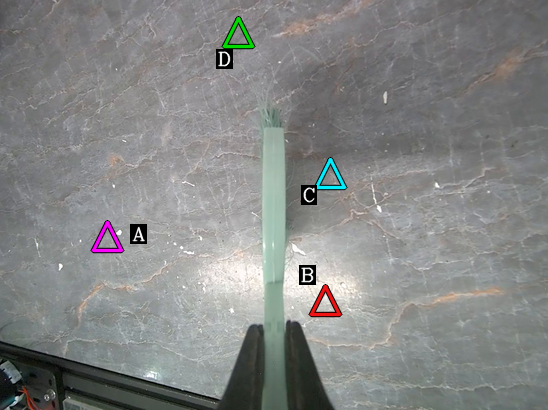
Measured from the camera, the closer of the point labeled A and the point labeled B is the point labeled B.
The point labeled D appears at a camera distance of 0.215 meters.
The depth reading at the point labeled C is 0.213 meters.
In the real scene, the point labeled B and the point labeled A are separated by 0.272 meters, point to point.
